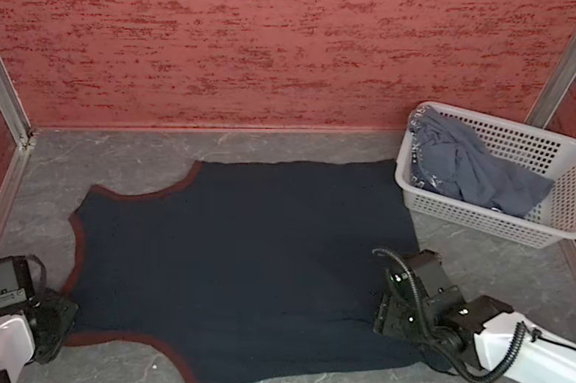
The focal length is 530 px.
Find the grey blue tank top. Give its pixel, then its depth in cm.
(447, 157), 103.7 cm
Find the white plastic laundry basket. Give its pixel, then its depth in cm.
(497, 176), 109.3 cm
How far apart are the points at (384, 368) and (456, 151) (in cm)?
43.4
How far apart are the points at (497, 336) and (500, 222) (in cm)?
46.1
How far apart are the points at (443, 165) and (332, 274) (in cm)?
30.8
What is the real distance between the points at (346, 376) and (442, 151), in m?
0.47
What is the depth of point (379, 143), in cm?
123.1
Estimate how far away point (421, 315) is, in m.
0.69
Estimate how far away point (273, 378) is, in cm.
87.3
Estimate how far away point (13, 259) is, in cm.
73.8
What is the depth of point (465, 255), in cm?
104.0
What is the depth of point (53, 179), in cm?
115.2
